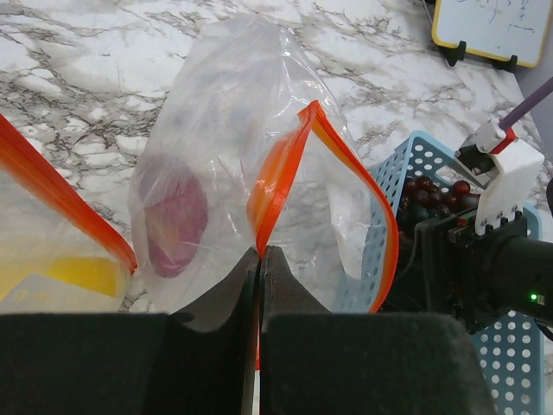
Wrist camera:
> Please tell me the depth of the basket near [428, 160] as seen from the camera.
around 0.398 m
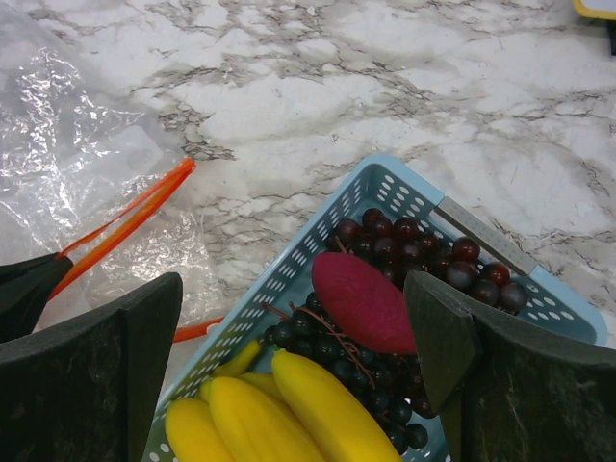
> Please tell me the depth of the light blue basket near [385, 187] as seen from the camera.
around 0.316 m
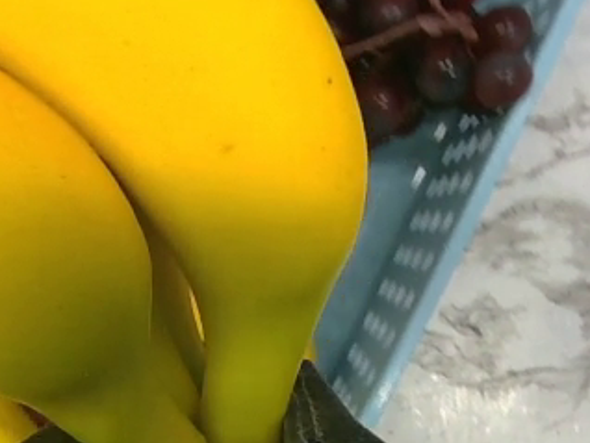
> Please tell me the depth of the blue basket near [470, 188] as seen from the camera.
around 0.247 m
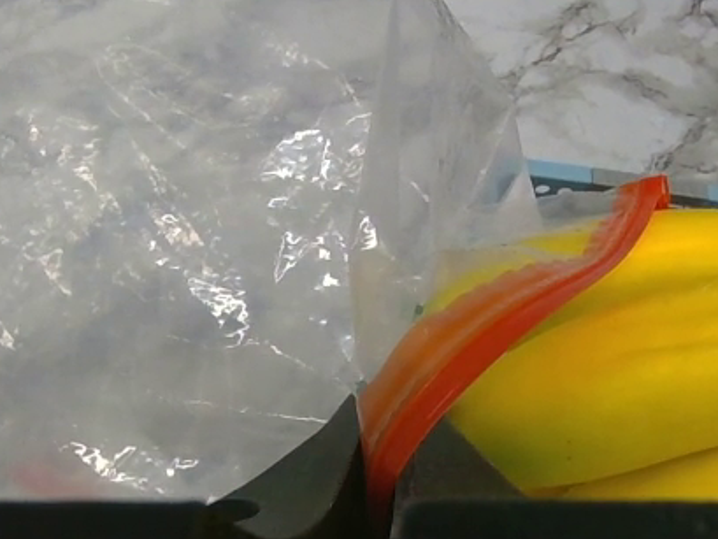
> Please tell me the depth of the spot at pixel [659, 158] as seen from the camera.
around 0.517 m
